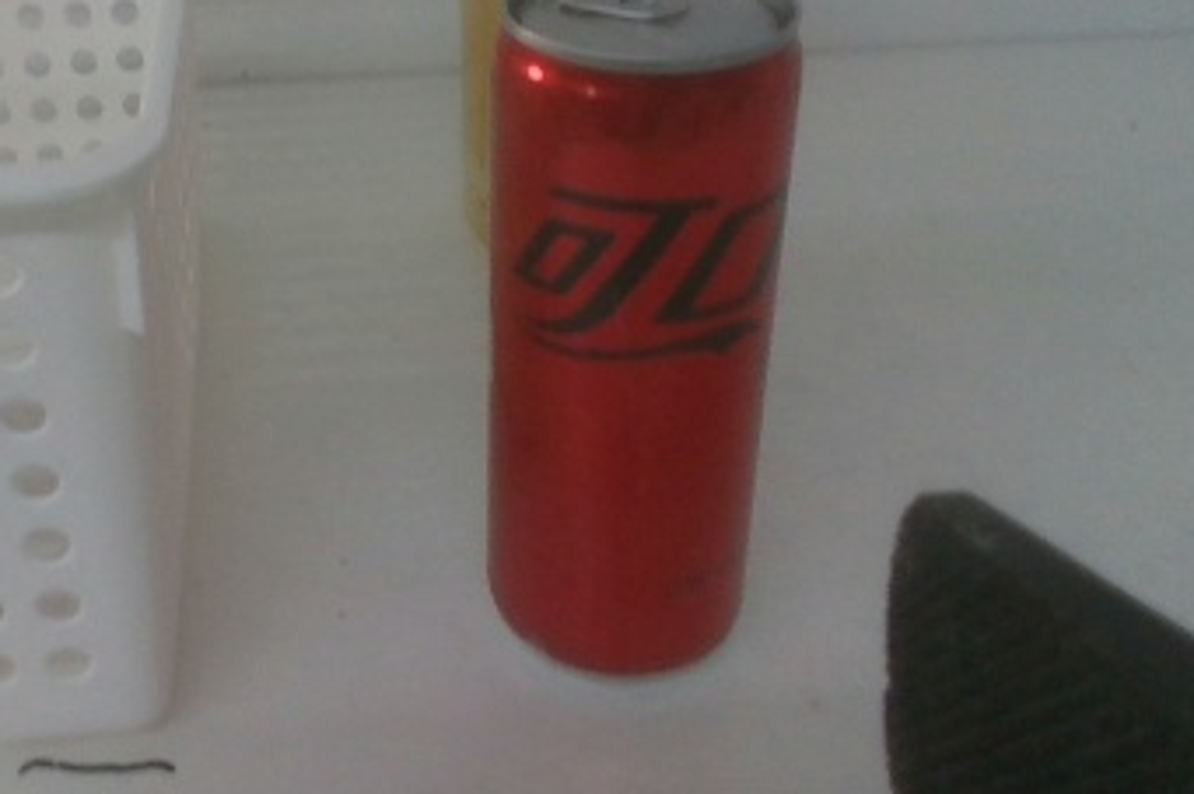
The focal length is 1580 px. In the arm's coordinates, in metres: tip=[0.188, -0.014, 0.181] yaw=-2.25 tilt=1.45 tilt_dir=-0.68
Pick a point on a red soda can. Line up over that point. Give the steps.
Red soda can: pixel (642, 306)
Going straight down, the gripper lands: below the image
Gap right in the image ≈ 0.047 m
Gap up in the image ≈ 0.151 m
Image right, in the arm's axes = (cos(yaw), sin(yaw)) = (cos(-2.25), sin(-2.25)) = (-0.628, -0.778)
Image up, in the arm's axes = (-sin(yaw), cos(yaw)) = (0.778, -0.628)
Move = gap right · image right + gap up · image up = 0.047 · (-0.628, -0.778) + 0.151 · (0.778, -0.628) = (0.088, -0.131) m
New position = tip + move = (0.188, -0.014) + (0.088, -0.131) = (0.276, -0.145) m
Distance to move = √(0.088² + (-0.131)²) = 0.158 m
Lined up to begin with (within 0.02 m)? 0.158 ≥ 0.02, so no
